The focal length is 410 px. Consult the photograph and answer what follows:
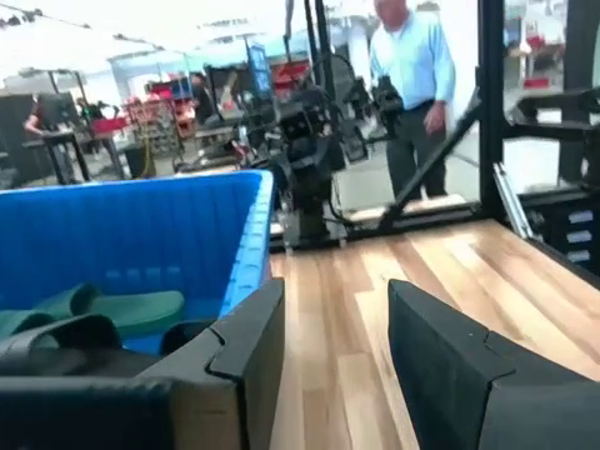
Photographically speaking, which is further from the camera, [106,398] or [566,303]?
[566,303]

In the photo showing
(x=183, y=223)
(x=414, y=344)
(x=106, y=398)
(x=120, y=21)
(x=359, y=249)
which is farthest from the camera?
(x=120, y=21)

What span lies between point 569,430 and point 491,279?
0.628 meters

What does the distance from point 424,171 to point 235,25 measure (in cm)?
457.7

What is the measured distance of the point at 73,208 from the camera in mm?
606

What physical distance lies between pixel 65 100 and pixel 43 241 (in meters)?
5.078

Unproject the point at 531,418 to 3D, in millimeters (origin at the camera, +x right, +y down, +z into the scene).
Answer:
(29, 24, 50)

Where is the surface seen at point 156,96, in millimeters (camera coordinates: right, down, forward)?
(-1767, -1583, 5019)

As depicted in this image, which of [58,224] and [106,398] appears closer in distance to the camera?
[106,398]

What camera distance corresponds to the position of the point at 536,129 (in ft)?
2.820

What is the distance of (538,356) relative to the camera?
64 mm

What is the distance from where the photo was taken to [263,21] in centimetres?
463.0

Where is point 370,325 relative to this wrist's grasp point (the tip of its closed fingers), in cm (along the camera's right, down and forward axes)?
(8.6, 11.8, 44.5)

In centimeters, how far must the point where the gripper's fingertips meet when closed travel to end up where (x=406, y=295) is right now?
2.1

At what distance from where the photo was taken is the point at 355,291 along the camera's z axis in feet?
2.125

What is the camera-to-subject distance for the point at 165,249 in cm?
62.8

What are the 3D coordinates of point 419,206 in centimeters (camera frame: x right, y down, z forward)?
(26.4, -4.0, 89.2)

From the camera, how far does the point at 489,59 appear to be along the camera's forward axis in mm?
716

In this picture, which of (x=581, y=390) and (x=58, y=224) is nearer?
(x=581, y=390)

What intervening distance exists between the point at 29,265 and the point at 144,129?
4.837 metres

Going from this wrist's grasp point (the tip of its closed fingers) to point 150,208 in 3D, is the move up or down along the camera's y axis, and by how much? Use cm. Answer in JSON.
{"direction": "up", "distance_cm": 4.5}

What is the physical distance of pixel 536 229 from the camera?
0.824 metres

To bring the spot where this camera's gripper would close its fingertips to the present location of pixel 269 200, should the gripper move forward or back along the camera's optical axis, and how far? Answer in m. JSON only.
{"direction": "forward", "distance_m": 0.366}

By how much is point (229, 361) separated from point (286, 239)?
2.596 ft

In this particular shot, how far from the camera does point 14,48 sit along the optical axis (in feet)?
15.582

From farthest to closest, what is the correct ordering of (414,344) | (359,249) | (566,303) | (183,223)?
(359,249)
(183,223)
(566,303)
(414,344)

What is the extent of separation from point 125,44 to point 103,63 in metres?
0.365
